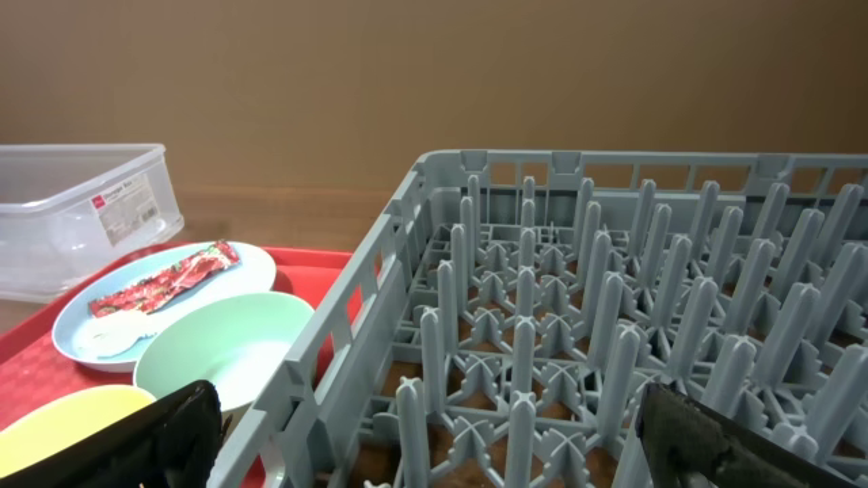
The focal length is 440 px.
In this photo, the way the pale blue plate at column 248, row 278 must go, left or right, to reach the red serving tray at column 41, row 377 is left.
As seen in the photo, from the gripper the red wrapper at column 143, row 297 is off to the left.
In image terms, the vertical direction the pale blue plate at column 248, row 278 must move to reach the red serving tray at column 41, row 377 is down.
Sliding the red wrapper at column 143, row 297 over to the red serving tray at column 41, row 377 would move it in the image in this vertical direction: down.
